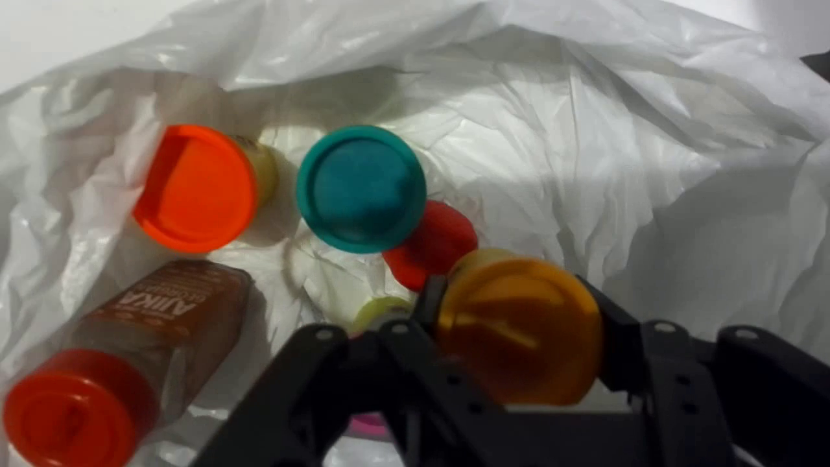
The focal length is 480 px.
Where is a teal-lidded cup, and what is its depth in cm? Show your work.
Position in the image: (361, 180)
Edges: (296, 189), (425, 189)
Size in pixels = 425 − 296 = 129 px
True size ≈ 5.0 cm
Distance from the camera = focal length × true size ÷ size in pixels = 480 × 5.0 ÷ 129 = 18.6 cm
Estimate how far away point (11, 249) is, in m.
0.16
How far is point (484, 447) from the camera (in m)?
0.07
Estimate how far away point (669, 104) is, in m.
0.19
